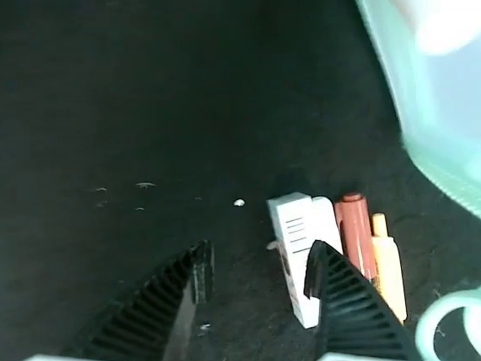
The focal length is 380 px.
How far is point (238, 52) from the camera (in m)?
0.193
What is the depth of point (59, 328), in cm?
18.6
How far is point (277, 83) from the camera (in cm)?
19.9
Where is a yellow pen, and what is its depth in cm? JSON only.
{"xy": [388, 263], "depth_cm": 20.0}
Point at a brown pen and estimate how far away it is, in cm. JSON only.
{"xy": [353, 218], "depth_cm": 19.6}
